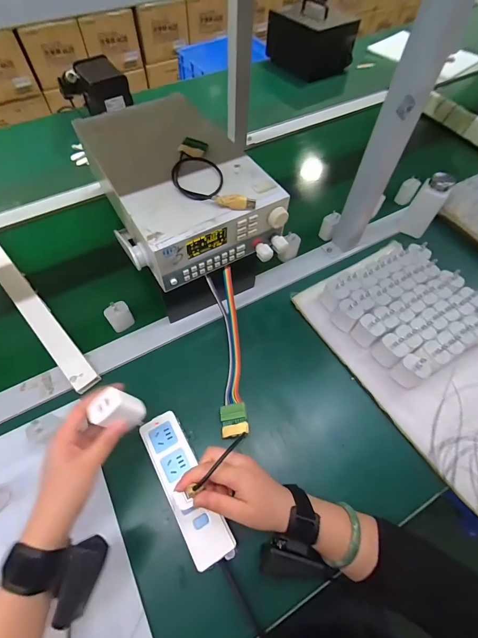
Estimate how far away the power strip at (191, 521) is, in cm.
42.0
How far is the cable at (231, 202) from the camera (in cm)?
44.8
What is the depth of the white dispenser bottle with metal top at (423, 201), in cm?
63.7
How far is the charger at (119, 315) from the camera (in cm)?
55.4
